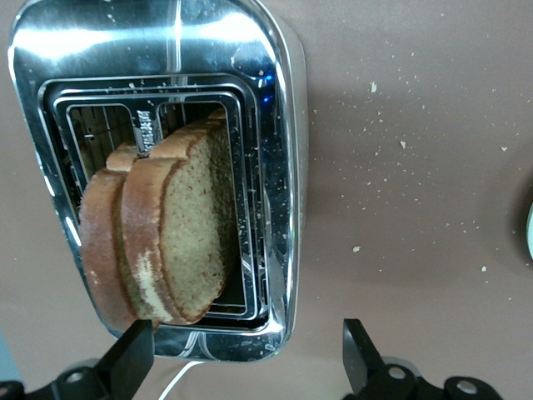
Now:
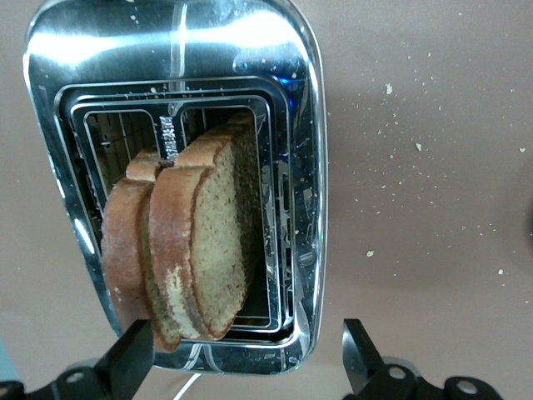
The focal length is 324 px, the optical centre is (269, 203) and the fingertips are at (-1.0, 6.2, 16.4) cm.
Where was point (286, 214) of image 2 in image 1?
[258, 205]
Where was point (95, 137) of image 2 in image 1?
[79, 129]
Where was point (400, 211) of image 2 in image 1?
[386, 207]
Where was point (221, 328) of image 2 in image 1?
[195, 313]
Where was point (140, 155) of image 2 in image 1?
[121, 147]
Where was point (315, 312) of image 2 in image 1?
[289, 300]
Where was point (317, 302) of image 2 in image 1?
[291, 292]
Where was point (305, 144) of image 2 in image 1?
[273, 138]
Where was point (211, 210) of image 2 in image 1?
[184, 199]
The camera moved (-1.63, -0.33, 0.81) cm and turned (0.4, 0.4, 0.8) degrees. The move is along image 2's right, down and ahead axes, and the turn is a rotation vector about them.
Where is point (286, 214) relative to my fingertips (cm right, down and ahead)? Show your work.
In image 1: (258, 205)
Lens distortion: small
Without the rotation = (258, 205) rotated by (-0.4, -0.4, -0.8) degrees = (256, 207)
Shift in x = 256 - 286 = -30 px
Pixels from centre = 256 - 269 = -13 px
Depth = (focal length * move right - pixels from centre * move ahead) / shift = (324 * (-1.63) - (-13) * 0.81) / (-30) = (-528.12 - (-10.53)) / (-30) = -517.59 / (-30) = 17.3 cm
Right of the camera = (x - centre x) * depth / focal length = (286 - 269) * 17.3 / 324 = 0.9 cm
Down from the camera = (y - centre y) * depth / focal length = (214 - 203) * 17.3 / 324 = 0.6 cm
From the fingertips = (right, down, depth) - fingertips = (0.9, 0.6, 17.3) - (-1.0, 6.2, 16.4) = (1.9, -5.6, 0.9) cm
If I closed now, would that point be between the fingertips? no
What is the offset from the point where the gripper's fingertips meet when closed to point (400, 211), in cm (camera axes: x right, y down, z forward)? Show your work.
In image 1: (386, 207)
Lens distortion: small, but the point shifts too little to triangulate reliably
Estimated depth ~ 35.5 cm
Right of the camera ~ 14.5 cm
Down from the camera ~ 0.8 cm
From the fingertips = (right, down, depth) - fingertips = (14.5, 0.8, 35.5) - (-1.0, 6.2, 16.4) = (15.5, -5.4, 19.1) cm
If I closed now, would that point be between the fingertips? no
